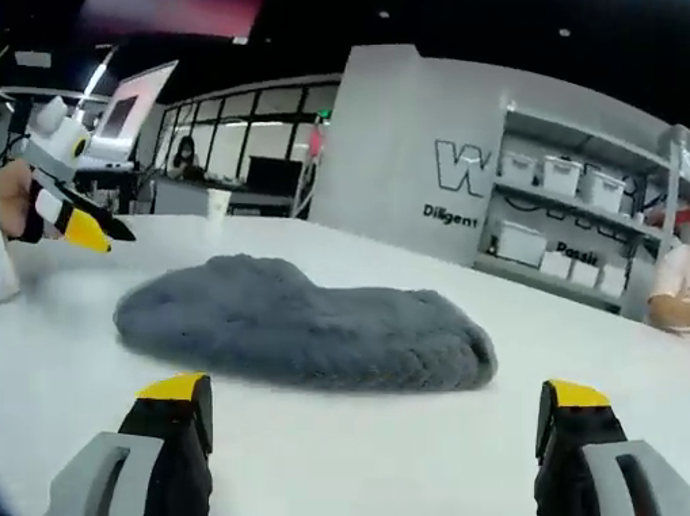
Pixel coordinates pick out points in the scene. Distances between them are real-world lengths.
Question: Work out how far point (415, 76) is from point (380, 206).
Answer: about 1.40 meters

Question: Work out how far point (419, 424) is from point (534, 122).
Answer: about 2.28 meters

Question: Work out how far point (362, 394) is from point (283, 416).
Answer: about 0.07 meters

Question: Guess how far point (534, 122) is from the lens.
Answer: about 1.63 meters

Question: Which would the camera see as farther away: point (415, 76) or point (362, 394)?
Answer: point (415, 76)

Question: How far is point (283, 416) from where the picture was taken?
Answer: about 0.16 meters

